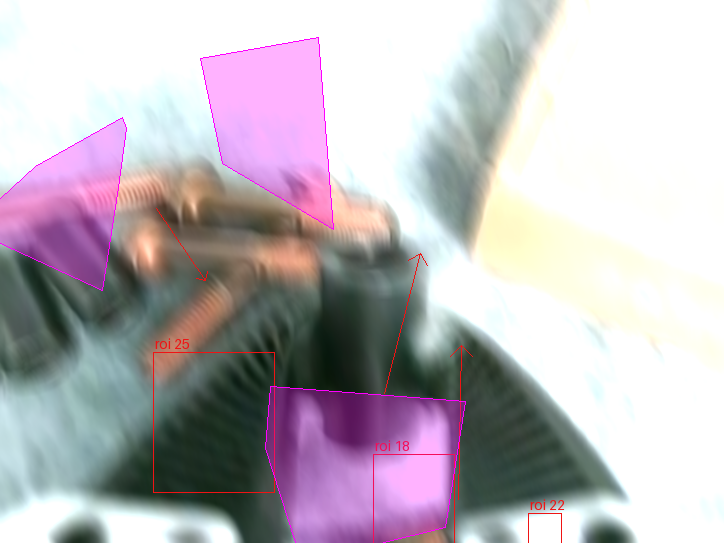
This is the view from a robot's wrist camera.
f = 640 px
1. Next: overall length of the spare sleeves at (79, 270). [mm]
It's about 39 millimetres long.
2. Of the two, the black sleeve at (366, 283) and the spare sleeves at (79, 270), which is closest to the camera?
Going with the black sleeve.
